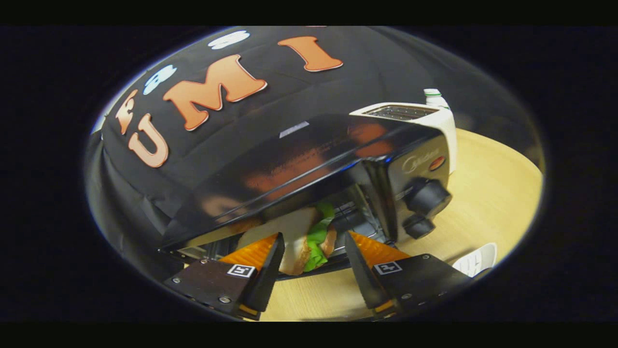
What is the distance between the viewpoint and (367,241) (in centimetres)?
11.4

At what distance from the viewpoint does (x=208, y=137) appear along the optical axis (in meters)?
0.472

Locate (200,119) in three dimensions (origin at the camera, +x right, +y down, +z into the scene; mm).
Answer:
(-405, -252, 420)

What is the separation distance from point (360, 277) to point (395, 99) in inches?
27.18

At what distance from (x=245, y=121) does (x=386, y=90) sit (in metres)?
0.552

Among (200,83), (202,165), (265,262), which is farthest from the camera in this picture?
(202,165)

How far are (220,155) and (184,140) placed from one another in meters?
0.190

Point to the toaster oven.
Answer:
(309, 159)

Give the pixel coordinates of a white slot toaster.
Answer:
(410, 114)

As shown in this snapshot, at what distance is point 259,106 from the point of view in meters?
0.455

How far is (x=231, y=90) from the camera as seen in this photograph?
392 millimetres

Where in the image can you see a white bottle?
[434, 96]

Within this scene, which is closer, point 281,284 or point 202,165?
point 281,284

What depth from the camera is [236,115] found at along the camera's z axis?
0.453 meters

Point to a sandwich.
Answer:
(304, 238)

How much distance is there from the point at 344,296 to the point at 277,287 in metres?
0.122

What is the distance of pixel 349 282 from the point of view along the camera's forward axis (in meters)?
0.175

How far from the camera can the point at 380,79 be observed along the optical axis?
0.446 meters

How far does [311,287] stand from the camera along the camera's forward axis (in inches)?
7.52

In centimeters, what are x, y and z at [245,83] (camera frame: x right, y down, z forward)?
(-22.4, -36.3, 39.0)

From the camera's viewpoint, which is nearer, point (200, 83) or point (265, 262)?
point (265, 262)
